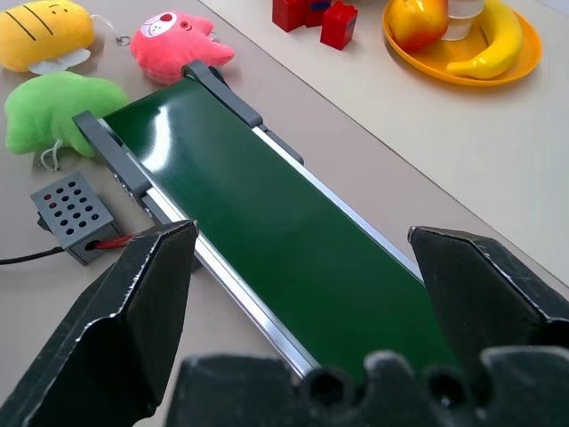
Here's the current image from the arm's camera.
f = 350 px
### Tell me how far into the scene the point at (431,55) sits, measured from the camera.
42.4 cm.

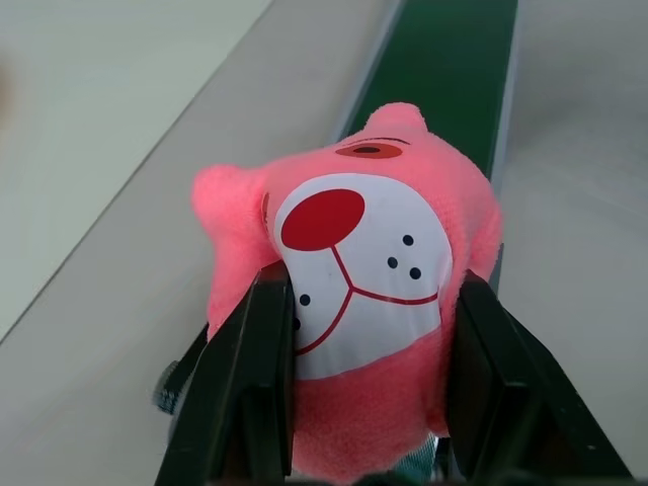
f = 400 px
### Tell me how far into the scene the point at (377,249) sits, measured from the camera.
7.7 cm.

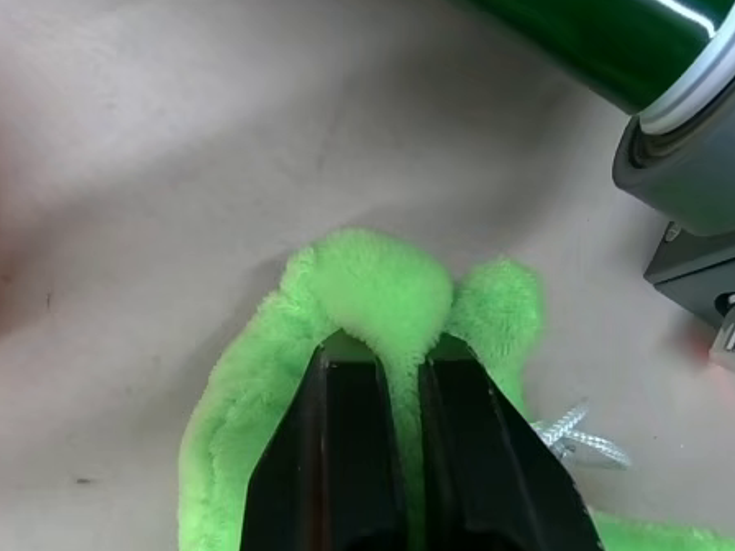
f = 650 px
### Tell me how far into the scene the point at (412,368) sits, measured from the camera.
8.8 cm.

